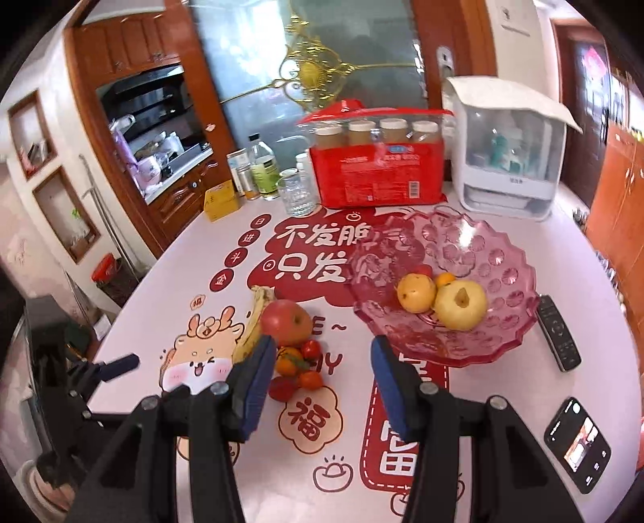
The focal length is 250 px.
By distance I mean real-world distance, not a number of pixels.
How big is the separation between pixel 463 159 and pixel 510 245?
209 millimetres

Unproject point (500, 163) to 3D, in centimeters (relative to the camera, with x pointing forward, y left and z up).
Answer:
(36.6, -36.2, 23.1)

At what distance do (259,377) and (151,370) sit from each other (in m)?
0.418

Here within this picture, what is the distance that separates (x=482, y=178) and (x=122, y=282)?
1.695 m

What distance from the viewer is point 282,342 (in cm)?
30.9

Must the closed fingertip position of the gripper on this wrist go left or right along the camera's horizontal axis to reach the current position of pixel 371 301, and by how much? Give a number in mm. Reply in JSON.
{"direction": "right", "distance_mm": 61}

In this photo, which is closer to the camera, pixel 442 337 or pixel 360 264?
pixel 442 337

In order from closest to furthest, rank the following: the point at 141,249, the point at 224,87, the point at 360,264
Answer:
1. the point at 360,264
2. the point at 224,87
3. the point at 141,249

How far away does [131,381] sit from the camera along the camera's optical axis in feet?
1.110

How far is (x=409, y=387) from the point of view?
80mm

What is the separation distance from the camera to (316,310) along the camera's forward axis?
15.02 inches

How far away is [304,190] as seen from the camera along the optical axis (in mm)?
568

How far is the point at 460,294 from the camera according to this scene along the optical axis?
0.276 metres

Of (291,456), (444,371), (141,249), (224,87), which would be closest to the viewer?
(291,456)

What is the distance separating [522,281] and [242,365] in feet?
1.179

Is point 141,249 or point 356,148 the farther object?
point 141,249

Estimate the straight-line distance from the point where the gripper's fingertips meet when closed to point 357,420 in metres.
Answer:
0.188

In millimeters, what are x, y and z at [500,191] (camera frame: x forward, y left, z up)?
(391, -366, 177)

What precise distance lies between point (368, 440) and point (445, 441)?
0.764 ft

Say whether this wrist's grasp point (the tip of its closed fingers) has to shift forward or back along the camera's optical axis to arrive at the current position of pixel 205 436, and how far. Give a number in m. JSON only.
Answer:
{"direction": "back", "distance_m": 0.075}

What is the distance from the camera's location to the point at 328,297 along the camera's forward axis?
395 mm

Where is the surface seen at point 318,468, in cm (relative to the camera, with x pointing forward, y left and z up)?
(22.0, 0.5, -22.1)

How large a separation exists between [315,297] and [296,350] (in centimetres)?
11.1

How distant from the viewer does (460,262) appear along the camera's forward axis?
1.202 ft

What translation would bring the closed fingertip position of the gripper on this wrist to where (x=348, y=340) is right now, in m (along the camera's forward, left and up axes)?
(0.205, -0.034, -0.053)

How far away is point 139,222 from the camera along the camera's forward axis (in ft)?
3.549

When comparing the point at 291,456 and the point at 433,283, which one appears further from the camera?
the point at 433,283
